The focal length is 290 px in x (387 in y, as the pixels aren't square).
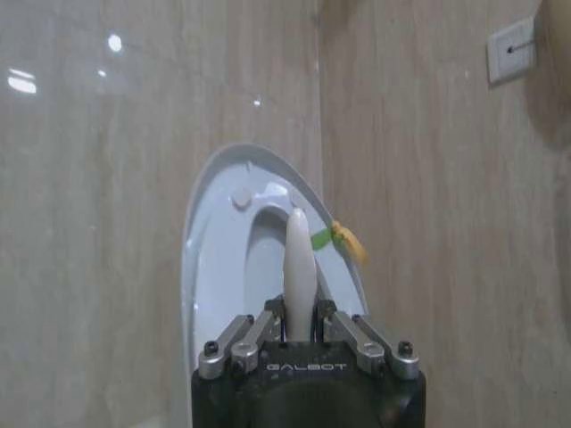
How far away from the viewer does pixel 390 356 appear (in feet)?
0.429

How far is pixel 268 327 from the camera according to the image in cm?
15.7

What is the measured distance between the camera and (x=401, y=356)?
12.7 centimetres

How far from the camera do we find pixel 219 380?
12.3 centimetres

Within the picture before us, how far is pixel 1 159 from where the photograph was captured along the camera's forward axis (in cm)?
47.2

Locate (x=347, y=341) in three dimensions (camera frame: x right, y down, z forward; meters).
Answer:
(0.030, 0.048, 0.145)

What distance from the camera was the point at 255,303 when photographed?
0.494 m

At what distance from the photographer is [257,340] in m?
0.141

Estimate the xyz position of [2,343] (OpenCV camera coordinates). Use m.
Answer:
(-0.454, 0.154, 0.458)

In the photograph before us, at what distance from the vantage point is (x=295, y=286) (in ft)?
0.582

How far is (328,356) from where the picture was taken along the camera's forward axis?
0.436ft
